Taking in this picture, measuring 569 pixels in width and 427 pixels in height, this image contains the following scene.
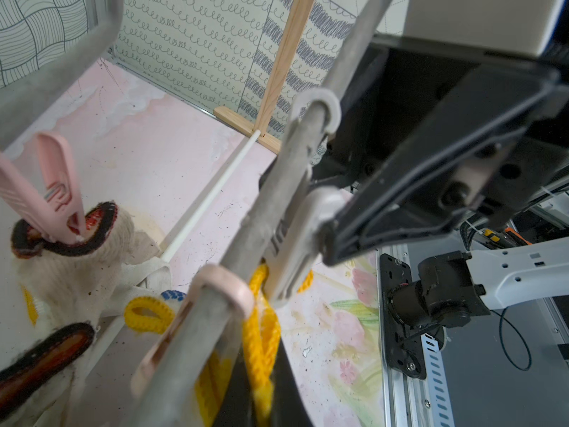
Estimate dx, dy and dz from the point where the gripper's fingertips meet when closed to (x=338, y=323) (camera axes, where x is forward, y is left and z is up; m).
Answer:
(0.314, -0.096, -0.121)

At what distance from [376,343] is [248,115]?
1.730 feet

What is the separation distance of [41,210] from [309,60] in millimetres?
507

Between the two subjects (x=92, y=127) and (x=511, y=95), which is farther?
(x=92, y=127)

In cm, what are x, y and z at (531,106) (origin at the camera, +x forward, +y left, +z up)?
(8.4, -7.8, 3.2)

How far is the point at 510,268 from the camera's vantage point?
1.102ft

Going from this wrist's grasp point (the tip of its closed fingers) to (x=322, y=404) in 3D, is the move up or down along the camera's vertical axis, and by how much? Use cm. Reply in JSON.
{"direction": "down", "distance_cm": 19.3}

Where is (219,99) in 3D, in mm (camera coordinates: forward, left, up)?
(577, 165, 266)

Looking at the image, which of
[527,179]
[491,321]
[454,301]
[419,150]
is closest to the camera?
[419,150]

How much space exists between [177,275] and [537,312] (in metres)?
0.869

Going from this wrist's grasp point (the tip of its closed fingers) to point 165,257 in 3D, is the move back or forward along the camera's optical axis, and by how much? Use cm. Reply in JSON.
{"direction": "forward", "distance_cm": 23.0}

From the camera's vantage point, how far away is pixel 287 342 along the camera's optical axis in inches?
13.95

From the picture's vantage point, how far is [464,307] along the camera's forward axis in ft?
1.176

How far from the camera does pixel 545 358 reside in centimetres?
59.6

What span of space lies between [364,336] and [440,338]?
177mm

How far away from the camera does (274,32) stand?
0.455 m

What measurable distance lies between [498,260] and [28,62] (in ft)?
2.618

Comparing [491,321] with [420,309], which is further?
[491,321]

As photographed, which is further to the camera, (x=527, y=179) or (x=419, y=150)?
(x=527, y=179)

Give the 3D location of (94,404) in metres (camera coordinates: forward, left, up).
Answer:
(0.230, 0.195, -0.183)

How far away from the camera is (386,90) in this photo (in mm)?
118

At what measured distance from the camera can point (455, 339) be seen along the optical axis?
504 millimetres

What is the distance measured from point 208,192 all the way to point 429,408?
18.99 inches

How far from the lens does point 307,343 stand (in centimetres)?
36.7

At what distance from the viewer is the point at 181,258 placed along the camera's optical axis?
13.34 inches

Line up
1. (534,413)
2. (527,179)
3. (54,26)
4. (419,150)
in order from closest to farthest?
(419,150) < (527,179) < (54,26) < (534,413)

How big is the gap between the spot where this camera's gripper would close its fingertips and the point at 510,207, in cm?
11.8
